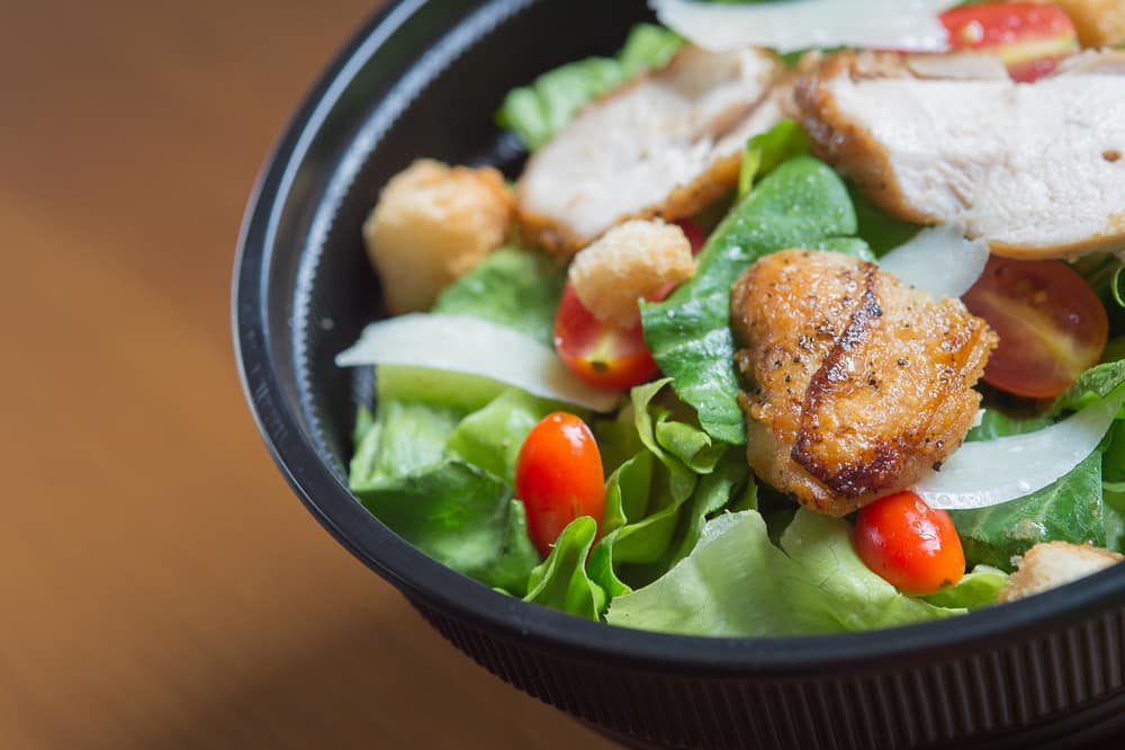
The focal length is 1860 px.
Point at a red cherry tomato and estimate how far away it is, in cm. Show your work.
Position in the image: (609, 340)
Endpoints: (575, 374), (703, 234)
Span in pixels = √((703 - 575)² + (374 - 234)²) = 190 px
Real span ≈ 3.5 cm
Distance from the camera = focal length × real span / span in pixels = 1860 × 3.5 / 190 = 34.3 cm
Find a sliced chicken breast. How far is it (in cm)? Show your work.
Position in the image: (851, 376)
Endpoints: (747, 270), (934, 464)
Span in pixels = √((934 - 747)² + (464 - 270)²) = 269 px
Real span ≈ 4.4 cm
Distance from the camera = focal length × real span / span in pixels = 1860 × 4.4 / 269 = 30.4 cm
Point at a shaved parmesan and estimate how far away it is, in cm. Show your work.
Position in the image: (474, 356)
Endpoints: (363, 331), (618, 394)
Span in pixels = √((618 - 363)² + (394 - 331)²) = 263 px
Real span ≈ 5.1 cm
Distance from the camera = focal length × real span / span in pixels = 1860 × 5.1 / 263 = 36.1 cm
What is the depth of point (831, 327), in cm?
31.1
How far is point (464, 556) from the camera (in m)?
0.331
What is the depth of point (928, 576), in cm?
29.9
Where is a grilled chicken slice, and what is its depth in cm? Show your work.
Position in the image: (649, 148)
Endpoints: (521, 224), (780, 69)
Span in pixels = √((780 - 521)² + (224 - 69)²) = 302 px
Real span ≈ 6.1 cm
Distance from the camera = focal length × real span / span in pixels = 1860 × 6.1 / 302 = 37.6 cm
